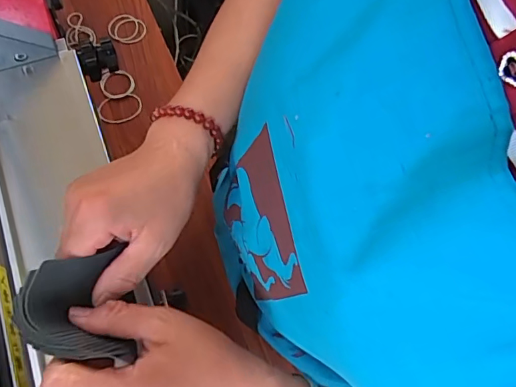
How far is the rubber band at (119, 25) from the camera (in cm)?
73.0
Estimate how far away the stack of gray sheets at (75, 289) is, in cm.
27.8
